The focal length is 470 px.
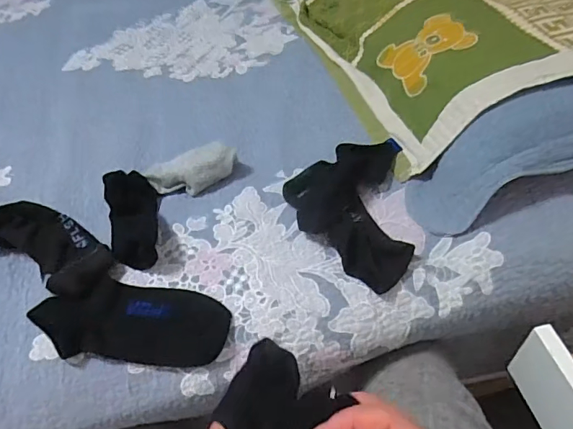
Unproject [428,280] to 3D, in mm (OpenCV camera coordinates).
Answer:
(148, 69, 499)

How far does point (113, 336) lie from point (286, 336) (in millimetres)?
177

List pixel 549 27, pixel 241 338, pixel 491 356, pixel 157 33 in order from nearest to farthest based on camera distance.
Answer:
pixel 241 338, pixel 549 27, pixel 491 356, pixel 157 33

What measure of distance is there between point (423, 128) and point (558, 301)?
0.244 metres

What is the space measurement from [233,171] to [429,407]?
356 millimetres

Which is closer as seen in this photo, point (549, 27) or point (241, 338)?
point (241, 338)

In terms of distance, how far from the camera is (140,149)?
0.646 m

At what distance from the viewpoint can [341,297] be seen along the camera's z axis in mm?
488

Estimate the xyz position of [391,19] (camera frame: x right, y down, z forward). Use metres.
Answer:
(0.149, -0.277, 0.680)

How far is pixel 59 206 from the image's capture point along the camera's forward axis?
1.988 feet

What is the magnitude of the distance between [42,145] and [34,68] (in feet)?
0.779

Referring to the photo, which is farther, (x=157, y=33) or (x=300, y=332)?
(x=157, y=33)

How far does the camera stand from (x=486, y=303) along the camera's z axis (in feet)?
1.625

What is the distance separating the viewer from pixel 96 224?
0.561 m

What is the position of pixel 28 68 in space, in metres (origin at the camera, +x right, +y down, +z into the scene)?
(-0.458, -0.259, 0.832)

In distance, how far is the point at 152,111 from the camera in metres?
0.706

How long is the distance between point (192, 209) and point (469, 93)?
1.121 ft

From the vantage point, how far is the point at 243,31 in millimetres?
838

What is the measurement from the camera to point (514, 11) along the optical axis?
0.588m

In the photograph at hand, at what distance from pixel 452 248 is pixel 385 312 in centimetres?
10.3

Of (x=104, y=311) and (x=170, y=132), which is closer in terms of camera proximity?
(x=104, y=311)

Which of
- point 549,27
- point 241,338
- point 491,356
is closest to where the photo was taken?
point 241,338

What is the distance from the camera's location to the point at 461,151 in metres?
0.521
